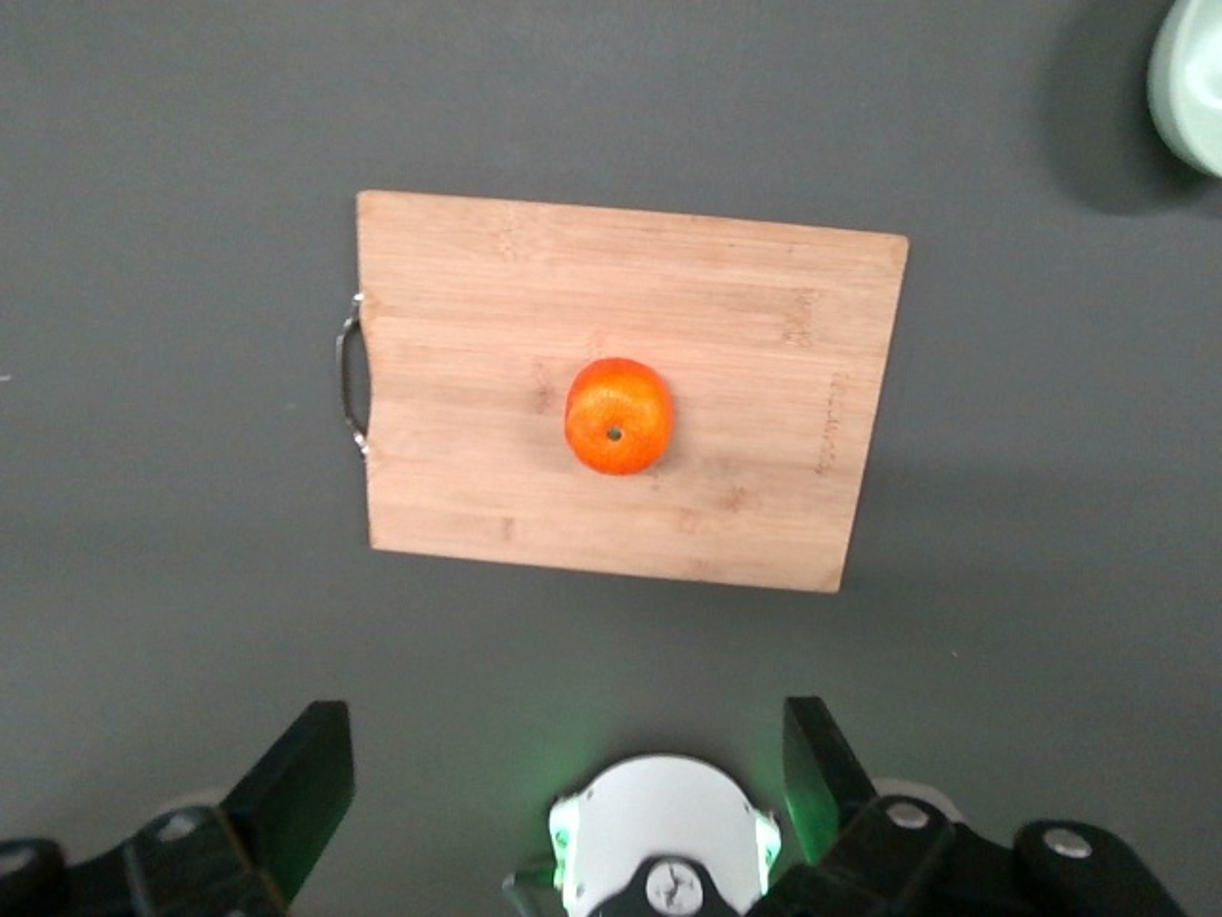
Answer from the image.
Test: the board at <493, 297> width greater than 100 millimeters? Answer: yep
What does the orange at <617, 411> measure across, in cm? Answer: 6.2 centimeters
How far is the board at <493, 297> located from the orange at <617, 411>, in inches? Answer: 4.4 inches
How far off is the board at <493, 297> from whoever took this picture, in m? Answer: 0.458 meters
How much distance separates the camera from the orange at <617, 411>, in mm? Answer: 422 millimeters
